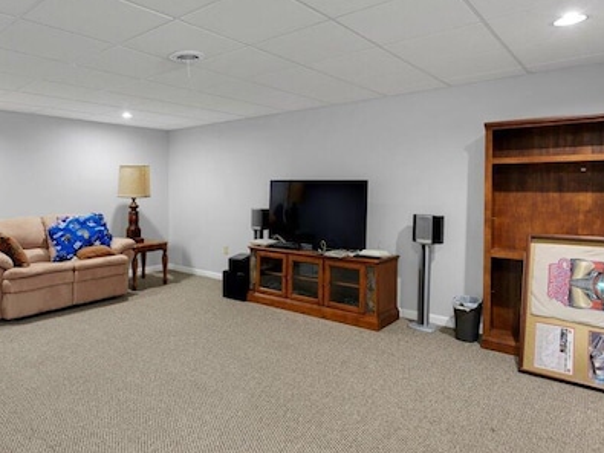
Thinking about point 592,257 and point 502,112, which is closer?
point 592,257

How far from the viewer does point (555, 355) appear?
11.3 ft

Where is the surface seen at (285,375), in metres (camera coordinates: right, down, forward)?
(-0.15, 1.05, 3.22)

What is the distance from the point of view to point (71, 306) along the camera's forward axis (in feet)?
15.0

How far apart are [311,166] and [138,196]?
7.78 feet

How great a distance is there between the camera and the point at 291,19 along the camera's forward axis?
236 centimetres

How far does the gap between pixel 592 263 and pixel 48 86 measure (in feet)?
14.8

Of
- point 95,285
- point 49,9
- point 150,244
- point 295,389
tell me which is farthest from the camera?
point 150,244

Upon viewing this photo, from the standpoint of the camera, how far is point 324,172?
5.15 m

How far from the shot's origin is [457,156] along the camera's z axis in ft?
14.2

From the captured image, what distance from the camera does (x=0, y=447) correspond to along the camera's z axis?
6.98ft

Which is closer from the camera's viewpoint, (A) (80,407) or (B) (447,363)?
(A) (80,407)

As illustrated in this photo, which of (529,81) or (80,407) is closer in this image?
(80,407)

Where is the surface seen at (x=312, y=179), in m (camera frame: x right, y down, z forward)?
(0.09, -0.56, 5.20)

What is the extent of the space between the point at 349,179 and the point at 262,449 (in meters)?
3.20

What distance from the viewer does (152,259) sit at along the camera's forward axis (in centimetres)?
649

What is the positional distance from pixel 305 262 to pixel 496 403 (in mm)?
2216

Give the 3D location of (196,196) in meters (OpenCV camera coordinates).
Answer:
(-1.61, -0.46, 6.44)

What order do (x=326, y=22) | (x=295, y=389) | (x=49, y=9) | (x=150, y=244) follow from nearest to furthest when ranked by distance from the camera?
1. (x=49, y=9)
2. (x=326, y=22)
3. (x=295, y=389)
4. (x=150, y=244)

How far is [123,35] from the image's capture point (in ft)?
8.07

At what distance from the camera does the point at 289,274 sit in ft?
16.0

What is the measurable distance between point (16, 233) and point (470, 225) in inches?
189

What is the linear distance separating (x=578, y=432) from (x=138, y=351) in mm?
2898
